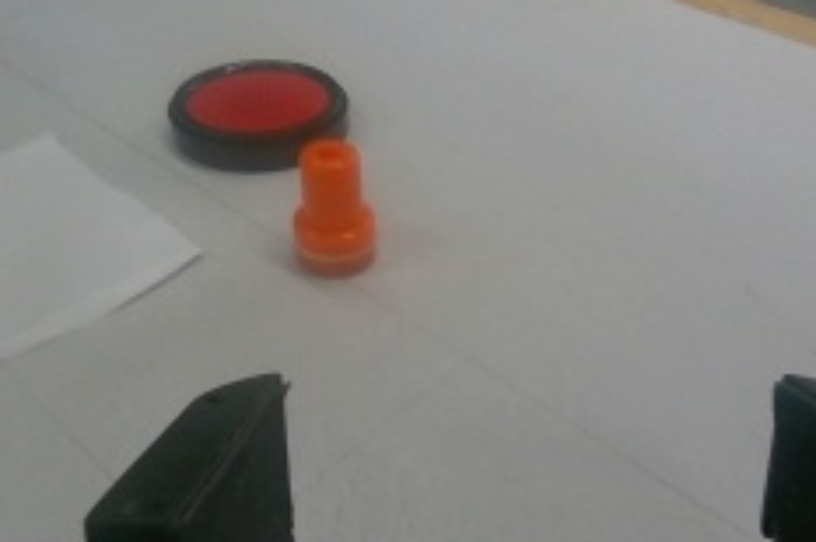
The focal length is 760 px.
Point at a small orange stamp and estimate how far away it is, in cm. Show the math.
Position in the image: (337, 211)
Endpoints: (336, 141), (336, 277)
Size in the image = 277 - 141 = 136 px
Actual size ≈ 4.2 cm
Depth = focal length * actual size / size in the image = 760 * 4.2 / 136 = 23.5 cm
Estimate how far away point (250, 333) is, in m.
0.22
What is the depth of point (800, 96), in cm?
34.7
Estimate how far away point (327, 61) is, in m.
0.35
